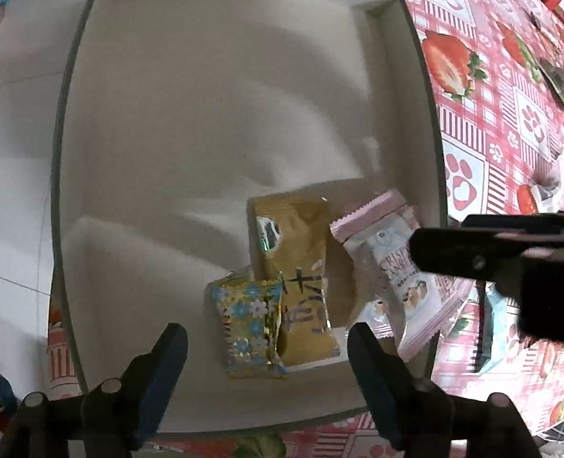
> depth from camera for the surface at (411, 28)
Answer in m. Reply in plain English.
The distance between the lens and the surface at (411, 28) is 0.147 metres.
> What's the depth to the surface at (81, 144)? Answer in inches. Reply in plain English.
The z-distance from the camera to the surface at (81, 144) is 4.6 inches.
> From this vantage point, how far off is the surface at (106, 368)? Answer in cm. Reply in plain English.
The estimated depth of the surface at (106, 368) from the camera is 12.4 centimetres.
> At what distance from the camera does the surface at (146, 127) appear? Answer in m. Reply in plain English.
From where the picture was taken, the surface at (146, 127) is about 0.136 metres away.
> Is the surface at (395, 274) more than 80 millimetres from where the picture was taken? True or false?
True
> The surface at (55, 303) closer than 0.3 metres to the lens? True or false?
True
